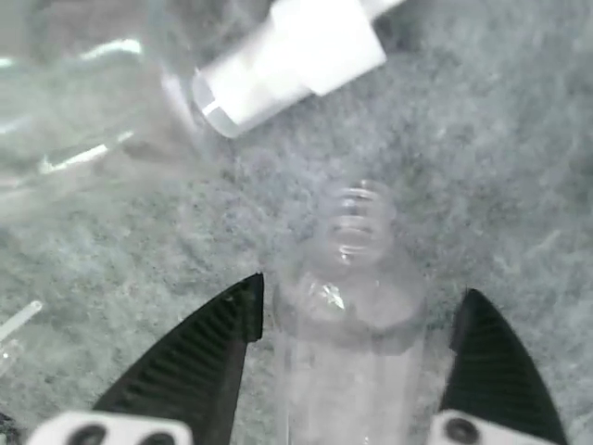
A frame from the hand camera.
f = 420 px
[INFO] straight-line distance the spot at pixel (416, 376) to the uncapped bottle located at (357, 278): 1.8 inches
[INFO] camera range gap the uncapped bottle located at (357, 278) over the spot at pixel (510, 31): 1.2 inches
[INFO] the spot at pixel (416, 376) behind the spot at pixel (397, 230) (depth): 0.9 inches
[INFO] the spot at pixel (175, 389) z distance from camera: 3.5 inches
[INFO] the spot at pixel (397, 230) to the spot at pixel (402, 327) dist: 1.4 inches
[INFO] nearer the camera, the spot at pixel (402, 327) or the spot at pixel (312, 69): the spot at pixel (312, 69)
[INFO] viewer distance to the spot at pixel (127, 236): 5.3 inches
